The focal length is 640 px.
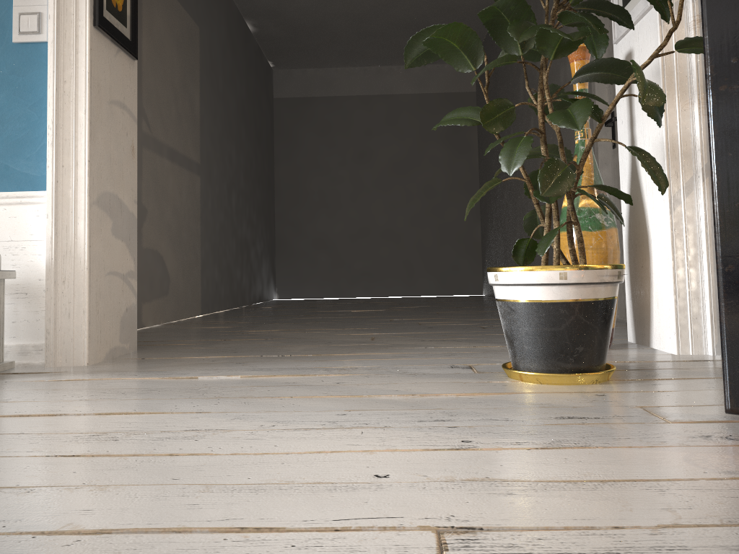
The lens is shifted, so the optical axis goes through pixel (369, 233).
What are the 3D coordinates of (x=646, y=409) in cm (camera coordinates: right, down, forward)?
(56, 36, 129)

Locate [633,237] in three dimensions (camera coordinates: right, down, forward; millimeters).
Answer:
(999, 16, 2412)

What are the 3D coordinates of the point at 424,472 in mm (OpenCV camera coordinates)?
(78, 340, 907)

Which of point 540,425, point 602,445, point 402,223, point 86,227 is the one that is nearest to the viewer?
point 602,445

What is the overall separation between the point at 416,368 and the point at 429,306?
3592 millimetres

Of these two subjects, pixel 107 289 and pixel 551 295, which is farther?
pixel 107 289

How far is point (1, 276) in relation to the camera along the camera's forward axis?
6.72 feet

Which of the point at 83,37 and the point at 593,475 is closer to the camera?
the point at 593,475

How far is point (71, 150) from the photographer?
2.18 meters

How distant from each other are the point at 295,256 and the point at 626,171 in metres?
6.07

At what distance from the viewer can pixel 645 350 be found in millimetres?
2194

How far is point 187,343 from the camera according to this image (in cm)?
283

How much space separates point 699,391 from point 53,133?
2.08 m

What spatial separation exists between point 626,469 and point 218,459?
2.00 ft

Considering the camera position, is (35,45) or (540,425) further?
(35,45)

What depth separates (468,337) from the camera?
280cm

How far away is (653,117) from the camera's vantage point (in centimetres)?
169

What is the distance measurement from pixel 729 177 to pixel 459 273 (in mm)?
6972

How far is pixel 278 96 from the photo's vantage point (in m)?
8.34

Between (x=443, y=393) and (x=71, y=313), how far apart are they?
1347mm

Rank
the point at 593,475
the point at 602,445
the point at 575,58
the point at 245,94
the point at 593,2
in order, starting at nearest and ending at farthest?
the point at 593,475
the point at 602,445
the point at 593,2
the point at 575,58
the point at 245,94

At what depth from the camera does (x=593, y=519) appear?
721mm

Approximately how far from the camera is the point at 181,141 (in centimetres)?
455
